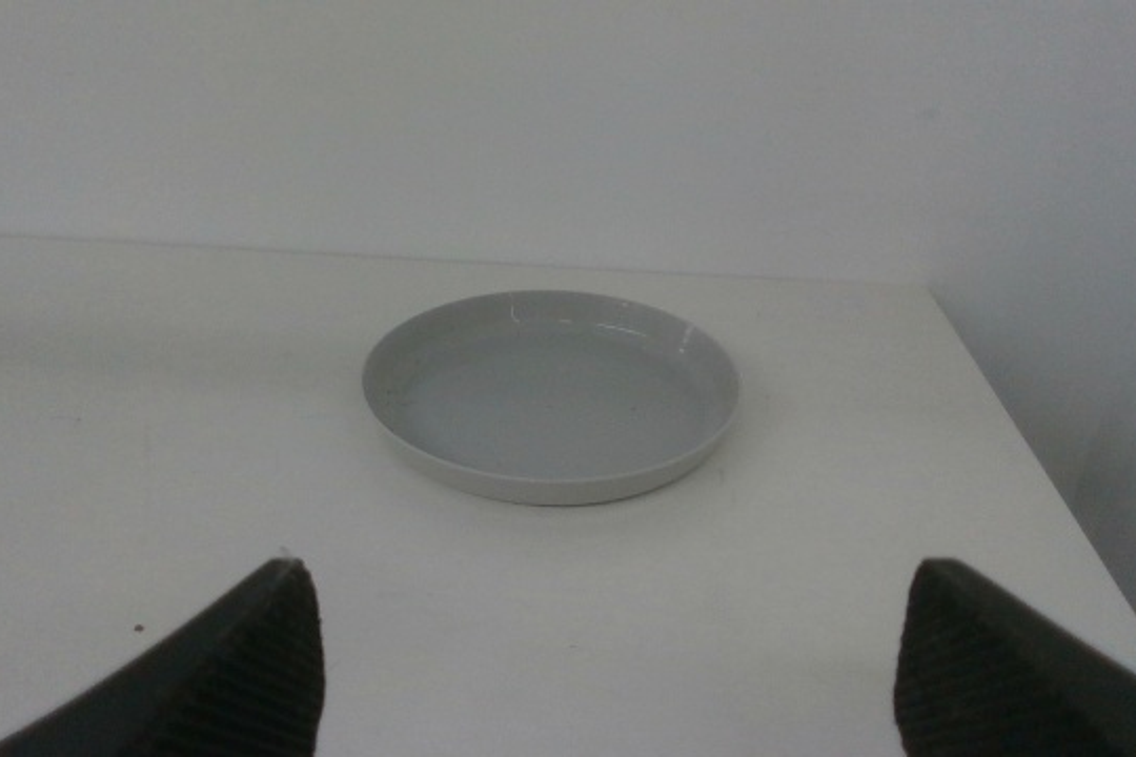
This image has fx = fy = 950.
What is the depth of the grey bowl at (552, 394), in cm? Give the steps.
Real size ≈ 17.9 cm
Edges: (364, 398), (739, 398)
Size in the image = 739 − 364 = 375 px
Distance = focal length × real size / size in the image = 950 × 17.9 / 375 = 45.3 cm
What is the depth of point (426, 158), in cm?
59.8
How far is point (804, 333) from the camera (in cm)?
56.2
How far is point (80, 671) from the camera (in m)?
0.315
